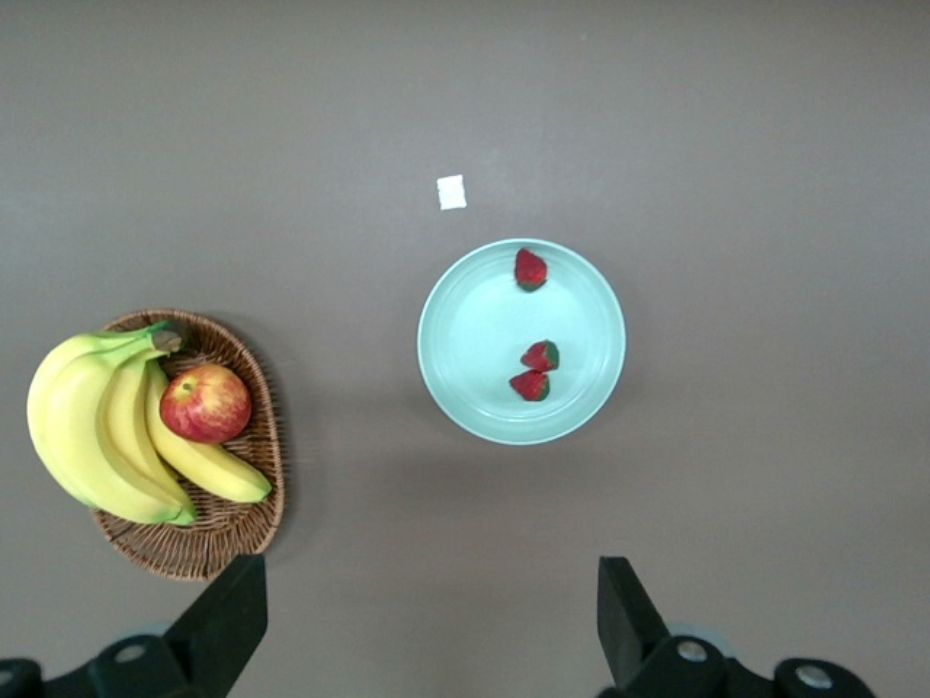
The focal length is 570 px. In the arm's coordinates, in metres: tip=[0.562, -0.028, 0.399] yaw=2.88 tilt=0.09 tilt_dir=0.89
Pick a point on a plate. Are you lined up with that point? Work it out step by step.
Plate: at (480, 336)
Where the gripper would land: (474, 349)
Error right in the picture ≈ 0.006 m
Error up in the picture ≈ 0.013 m
Picture right, in the arm's axes = (cos(yaw), sin(yaw)) = (cos(2.88), sin(2.88)) = (-0.966, 0.259)
Picture up, in the arm's axes = (-sin(yaw), cos(yaw)) = (-0.259, -0.966)
Move = error right × picture right + error up × picture up = 0.006 × (-0.966, 0.259) + 0.013 × (-0.259, -0.966) = (-0.009, -0.011) m
Target = tip + move = (0.562, -0.028) + (-0.009, -0.011) = (0.553, -0.039) m
Length of the move = √((-0.009)² + (-0.011)²) = 0.014 m
Lined up (within 0.02 m)? 0.014 < 0.02, so yes
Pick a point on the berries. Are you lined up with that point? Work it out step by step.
Berries: at (529, 266)
Where the gripper would land: (474, 349)
Error right in the picture ≈ 0.053 m
Error up in the picture ≈ 0.080 m
Picture right, in the arm's axes = (cos(yaw), sin(yaw)) = (cos(2.88), sin(2.88)) = (-0.966, 0.259)
Picture up, in the arm's axes = (-sin(yaw), cos(yaw)) = (-0.259, -0.966)
Move = error right × picture right + error up × picture up = 0.053 × (-0.966, 0.259) + 0.080 × (-0.259, -0.966) = (-0.072, -0.064) m
Target = tip + move = (0.562, -0.028) + (-0.072, -0.064) = (0.490, -0.092) m
Length of the move = √((-0.072)² + (-0.064)²) = 0.096 m
Lined up (within 0.02 m)? 0.096 ≥ 0.02, so no
